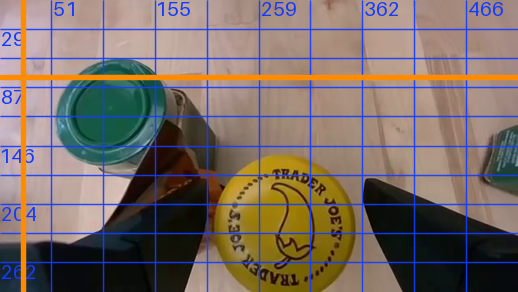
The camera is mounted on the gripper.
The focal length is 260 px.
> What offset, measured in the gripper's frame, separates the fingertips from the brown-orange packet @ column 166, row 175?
4.7 cm left / 1.1 cm up / 0.5 cm back
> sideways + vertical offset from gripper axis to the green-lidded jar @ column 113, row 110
6.7 cm left / 3.5 cm up
